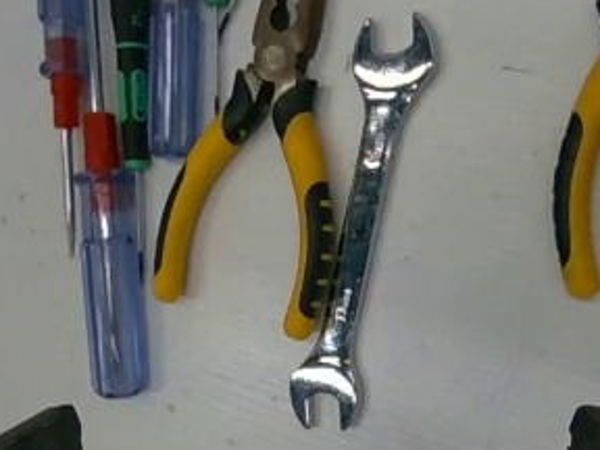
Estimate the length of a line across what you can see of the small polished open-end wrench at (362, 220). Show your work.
Physical size ≈ 12.8 cm
Edge pixels: (329, 393), (395, 54)
Apparent size = √((395 - 329)² + (393 - 54)²) = 345 px
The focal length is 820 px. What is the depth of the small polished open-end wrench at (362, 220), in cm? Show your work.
Depth = focal length · physical size / apparent size = 820 · 12.8 / 345 = 30.4 cm
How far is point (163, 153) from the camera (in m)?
0.330
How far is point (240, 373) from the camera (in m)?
0.333
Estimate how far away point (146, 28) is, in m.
0.336
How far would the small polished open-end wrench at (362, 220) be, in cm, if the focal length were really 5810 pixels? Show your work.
Depth = focal length · physical size / apparent size = 5810 · 12.8 / 345 = 215.6 cm
